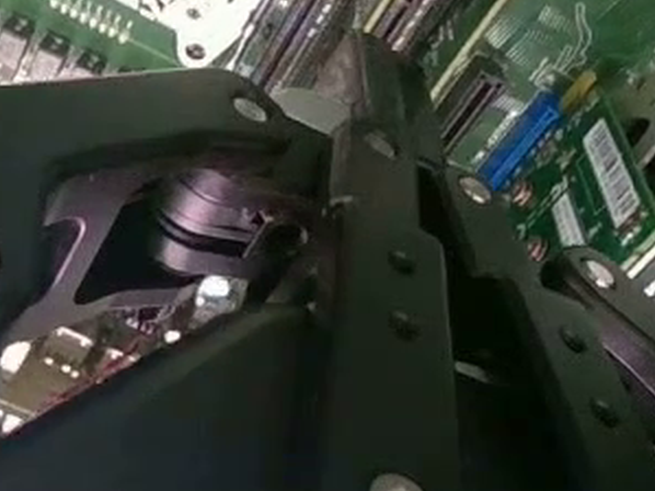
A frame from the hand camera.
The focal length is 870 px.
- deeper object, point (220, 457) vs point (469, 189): point (469, 189)
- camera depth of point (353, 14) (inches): 8.4
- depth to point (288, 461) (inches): 3.0
